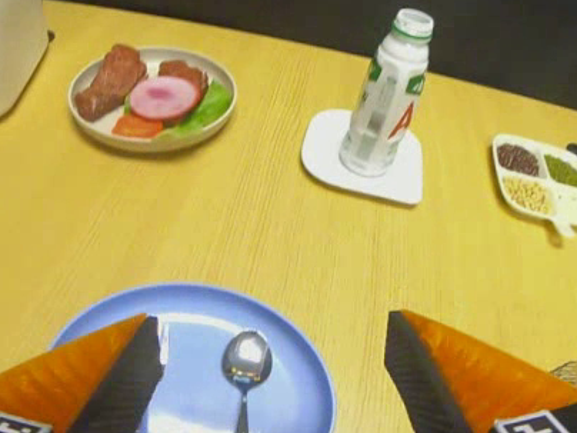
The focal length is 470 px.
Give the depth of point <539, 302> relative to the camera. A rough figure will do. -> Estimated at 43 cm.
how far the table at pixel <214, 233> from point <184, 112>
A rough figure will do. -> About 17 cm, straight-line.
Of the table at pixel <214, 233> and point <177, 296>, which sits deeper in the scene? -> The table at pixel <214, 233> is more distant.
